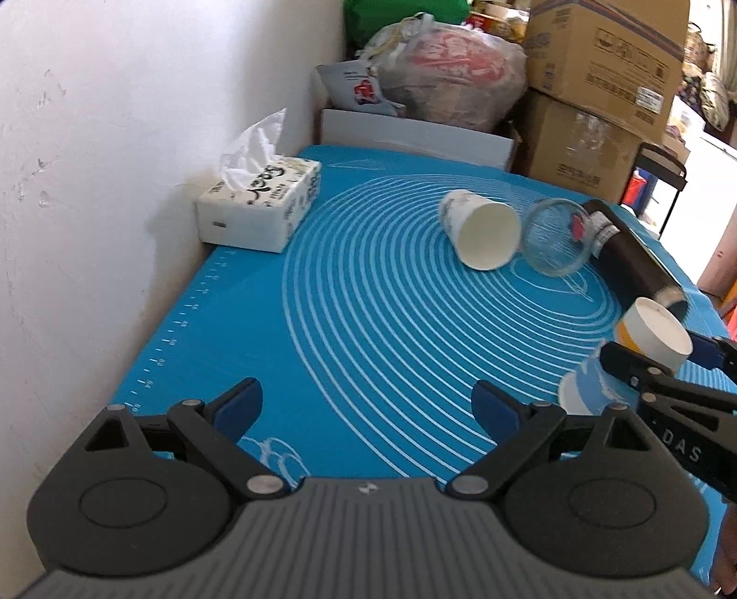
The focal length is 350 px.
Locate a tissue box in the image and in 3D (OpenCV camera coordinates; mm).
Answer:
(262, 205), at (-92, -81, 285)

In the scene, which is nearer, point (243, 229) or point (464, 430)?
point (464, 430)

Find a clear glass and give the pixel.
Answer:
(556, 238)

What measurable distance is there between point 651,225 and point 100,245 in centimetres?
266.5

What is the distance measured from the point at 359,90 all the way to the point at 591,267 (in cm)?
46.2

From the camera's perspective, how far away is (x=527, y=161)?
0.656 meters

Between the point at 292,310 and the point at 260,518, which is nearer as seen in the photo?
the point at 260,518

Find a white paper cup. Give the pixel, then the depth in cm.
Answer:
[481, 233], 30.6 cm

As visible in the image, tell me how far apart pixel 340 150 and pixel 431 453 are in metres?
0.537

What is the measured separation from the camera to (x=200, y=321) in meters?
0.240

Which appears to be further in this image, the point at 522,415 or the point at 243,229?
the point at 243,229

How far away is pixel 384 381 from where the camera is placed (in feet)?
0.722

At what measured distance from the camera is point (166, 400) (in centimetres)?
18.6

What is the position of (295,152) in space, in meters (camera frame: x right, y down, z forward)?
(-0.126, -0.252, 0.551)

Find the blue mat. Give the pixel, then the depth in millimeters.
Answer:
[322, 322], 254 millimeters

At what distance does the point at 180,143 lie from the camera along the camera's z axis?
0.789 ft

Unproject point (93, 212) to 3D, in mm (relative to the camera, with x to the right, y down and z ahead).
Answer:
(-173, -55, 163)

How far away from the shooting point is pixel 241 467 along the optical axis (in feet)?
0.212

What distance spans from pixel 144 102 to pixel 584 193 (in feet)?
2.577

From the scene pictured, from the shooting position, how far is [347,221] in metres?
0.373

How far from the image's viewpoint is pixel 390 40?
0.583 meters
